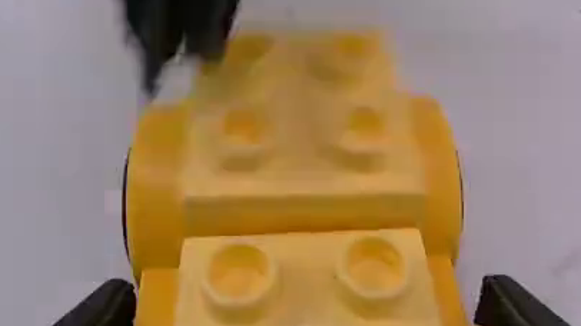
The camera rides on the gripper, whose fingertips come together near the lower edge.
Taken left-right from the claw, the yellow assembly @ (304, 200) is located 0.002 meters left.
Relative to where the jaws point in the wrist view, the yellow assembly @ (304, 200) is 0.027 meters up.
